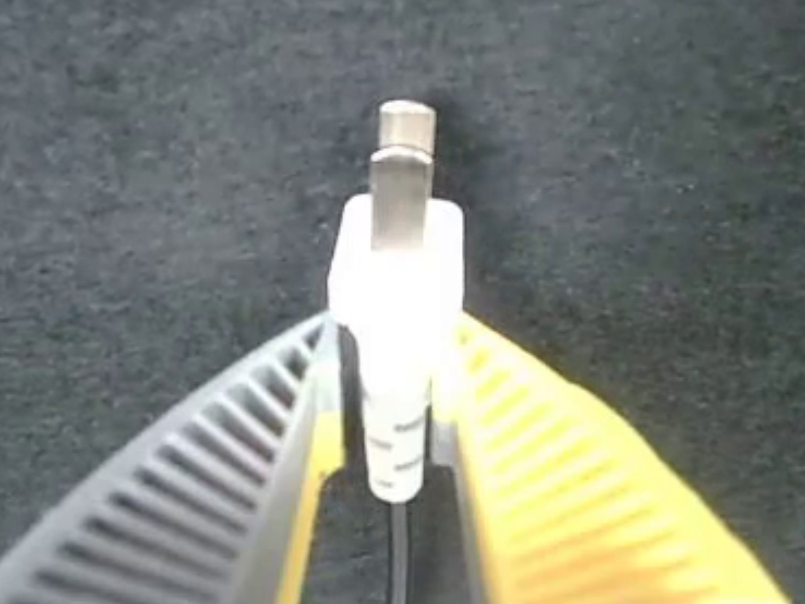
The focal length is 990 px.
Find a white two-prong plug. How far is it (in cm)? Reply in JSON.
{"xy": [393, 299], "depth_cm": 11.4}
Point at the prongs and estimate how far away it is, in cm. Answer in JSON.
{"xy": [402, 168], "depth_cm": 11.0}
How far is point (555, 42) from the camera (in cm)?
12.1
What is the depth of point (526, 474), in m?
0.098
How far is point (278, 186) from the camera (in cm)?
12.9
